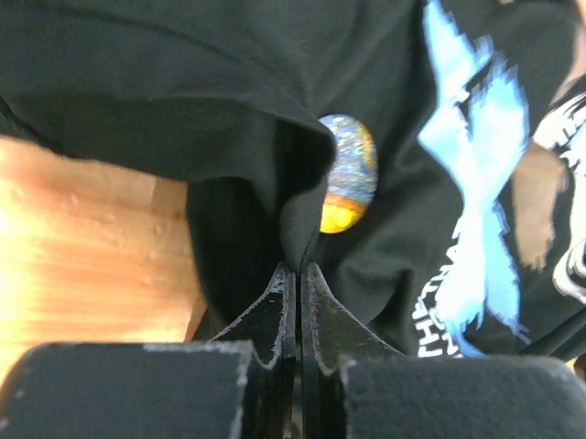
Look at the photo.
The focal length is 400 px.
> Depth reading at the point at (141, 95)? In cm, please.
11.5
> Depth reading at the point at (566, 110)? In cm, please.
24.6
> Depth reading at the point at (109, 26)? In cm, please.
11.0
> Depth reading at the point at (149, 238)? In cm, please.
13.4
